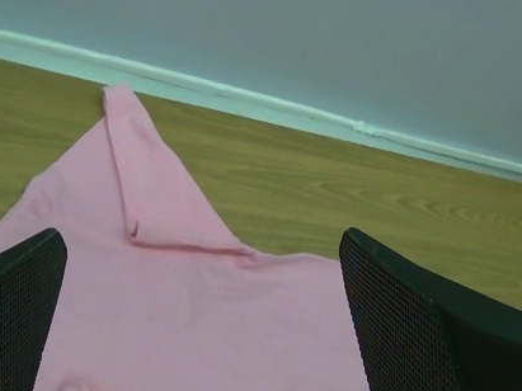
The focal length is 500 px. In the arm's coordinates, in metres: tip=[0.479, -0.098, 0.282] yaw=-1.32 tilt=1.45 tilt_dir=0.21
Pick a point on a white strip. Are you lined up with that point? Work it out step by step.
White strip: pixel (43, 53)
Going straight down, the gripper lands at: (103, 387)
Error right in the image ≈ -0.095 m
Error up in the image ≈ 0.304 m
Image right, in the arm's axes = (cos(yaw), sin(yaw)) = (cos(-1.32), sin(-1.32)) = (0.248, -0.969)
Image up, in the arm's axes = (-sin(yaw), cos(yaw)) = (0.969, 0.248)
Move = error right × image right + error up × image up = -0.095 × (0.248, -0.969) + 0.304 × (0.969, 0.248) = (0.271, 0.167) m
New position = tip + move = (0.479, -0.098) + (0.271, 0.167) = (0.750, 0.069) m
Length of the move = √(0.271² + 0.167²) = 0.318 m
Lined up (within 0.02 m)? 0.318 ≥ 0.02, so no
